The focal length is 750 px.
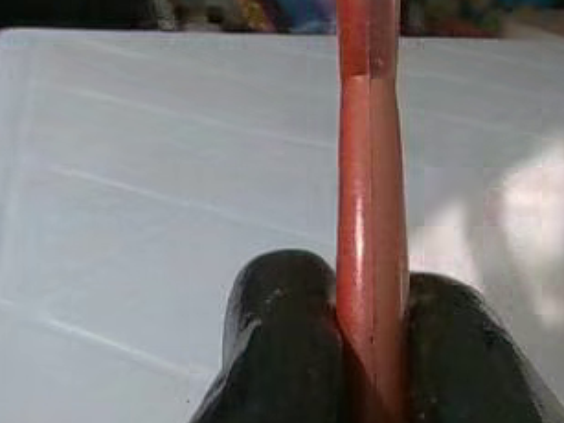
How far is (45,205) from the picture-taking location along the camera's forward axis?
14.61 inches

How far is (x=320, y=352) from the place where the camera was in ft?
0.229

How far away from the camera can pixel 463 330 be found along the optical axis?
0.072 m

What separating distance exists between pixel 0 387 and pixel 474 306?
210 mm

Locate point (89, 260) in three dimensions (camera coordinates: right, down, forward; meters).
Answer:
(-0.083, 0.021, 0.326)

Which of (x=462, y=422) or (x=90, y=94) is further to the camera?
(x=90, y=94)

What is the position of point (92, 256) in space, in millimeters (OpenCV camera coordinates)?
(-82, 20, 329)

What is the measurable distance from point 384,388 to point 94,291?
24.6 cm

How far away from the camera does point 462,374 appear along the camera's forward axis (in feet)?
0.217

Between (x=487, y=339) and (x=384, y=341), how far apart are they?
1.0 centimetres

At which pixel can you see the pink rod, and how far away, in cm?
(372,91), 9.6 cm

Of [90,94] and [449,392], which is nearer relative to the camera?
[449,392]

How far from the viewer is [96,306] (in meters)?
0.295

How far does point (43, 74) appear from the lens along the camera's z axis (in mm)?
565

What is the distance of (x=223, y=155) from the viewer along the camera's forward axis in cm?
44.8

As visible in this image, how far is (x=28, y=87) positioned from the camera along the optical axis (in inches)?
21.08

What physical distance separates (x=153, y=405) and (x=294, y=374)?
18.9cm
